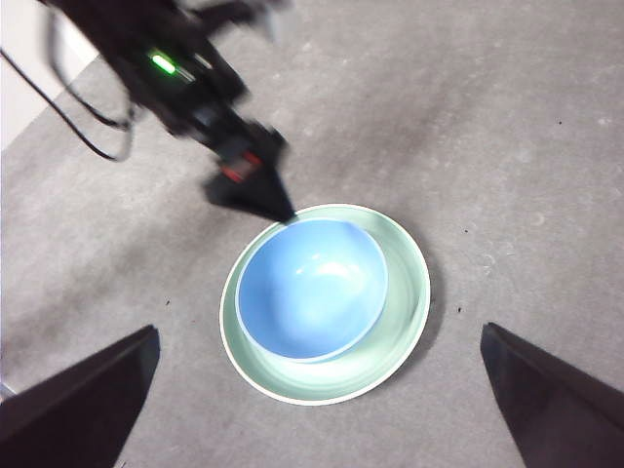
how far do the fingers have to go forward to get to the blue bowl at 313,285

11.2 inches

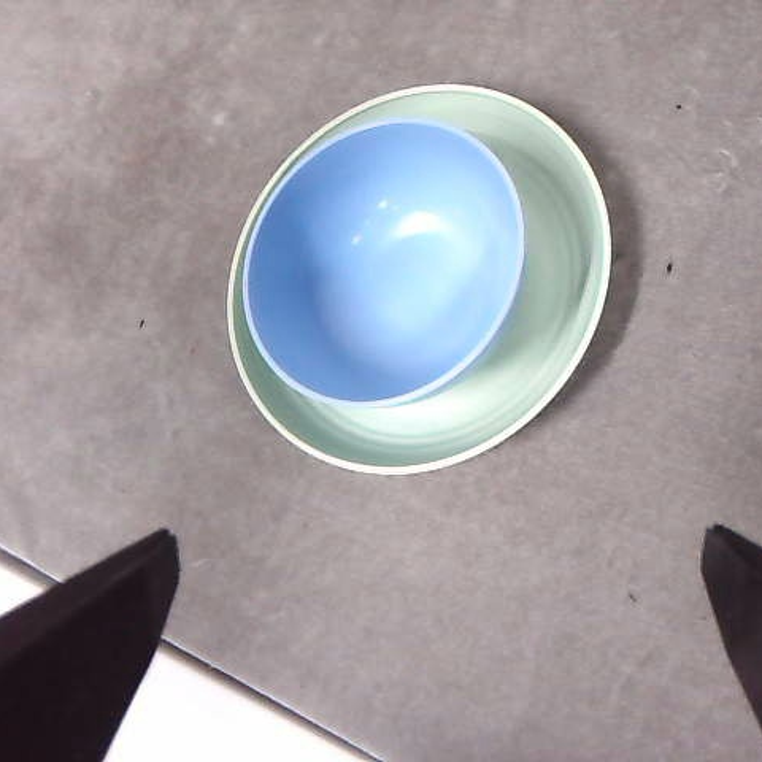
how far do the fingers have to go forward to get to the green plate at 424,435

8.3 inches

